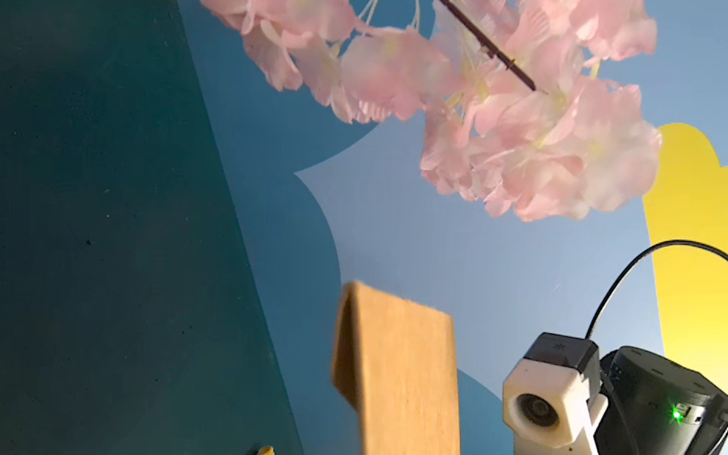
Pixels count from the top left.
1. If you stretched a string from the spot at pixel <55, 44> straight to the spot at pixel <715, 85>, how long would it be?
68.3 centimetres.
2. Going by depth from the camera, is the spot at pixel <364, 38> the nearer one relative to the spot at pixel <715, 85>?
Yes.
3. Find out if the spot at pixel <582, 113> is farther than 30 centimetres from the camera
No.
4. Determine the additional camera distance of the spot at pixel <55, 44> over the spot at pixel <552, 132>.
18.4 centimetres.
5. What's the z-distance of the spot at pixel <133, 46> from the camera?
46.3 centimetres.
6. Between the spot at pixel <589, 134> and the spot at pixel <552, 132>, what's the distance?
1.3 centimetres.
